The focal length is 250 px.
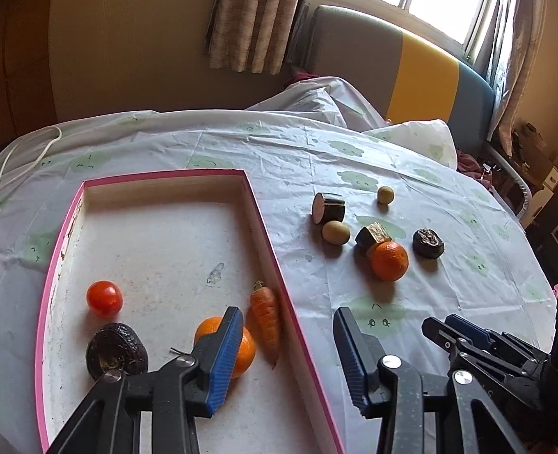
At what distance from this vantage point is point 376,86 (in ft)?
2.978

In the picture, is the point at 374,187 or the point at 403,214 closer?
the point at 403,214

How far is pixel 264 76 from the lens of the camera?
3.315 feet

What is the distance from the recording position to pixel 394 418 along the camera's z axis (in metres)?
0.047

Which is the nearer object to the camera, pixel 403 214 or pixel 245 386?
pixel 245 386

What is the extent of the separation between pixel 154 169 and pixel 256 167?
0.445 feet

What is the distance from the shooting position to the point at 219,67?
2.939ft

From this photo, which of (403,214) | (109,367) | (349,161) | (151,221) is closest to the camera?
(109,367)

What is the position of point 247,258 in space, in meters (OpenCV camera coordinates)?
(-0.028, 0.028, 0.223)

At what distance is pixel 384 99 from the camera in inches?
37.13

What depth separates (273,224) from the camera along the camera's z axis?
0.866ft

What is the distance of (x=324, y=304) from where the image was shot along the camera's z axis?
207 millimetres

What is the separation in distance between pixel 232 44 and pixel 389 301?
3.445ft

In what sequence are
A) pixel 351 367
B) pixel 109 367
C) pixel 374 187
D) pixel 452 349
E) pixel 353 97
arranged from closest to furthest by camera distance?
pixel 351 367, pixel 109 367, pixel 452 349, pixel 374 187, pixel 353 97

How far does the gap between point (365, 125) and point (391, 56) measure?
0.460 meters

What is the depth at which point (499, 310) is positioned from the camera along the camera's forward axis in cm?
23.4

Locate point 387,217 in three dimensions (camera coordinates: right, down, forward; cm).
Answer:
(14.3, -1.4, 31.4)

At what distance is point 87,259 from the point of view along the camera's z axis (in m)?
0.182

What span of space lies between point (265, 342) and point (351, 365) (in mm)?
102

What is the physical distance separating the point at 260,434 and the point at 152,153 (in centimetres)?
34.3

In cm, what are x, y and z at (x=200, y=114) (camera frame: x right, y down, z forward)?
(-13.3, -19.1, 38.2)

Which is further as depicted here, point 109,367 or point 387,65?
point 387,65

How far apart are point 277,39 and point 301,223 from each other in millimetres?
925
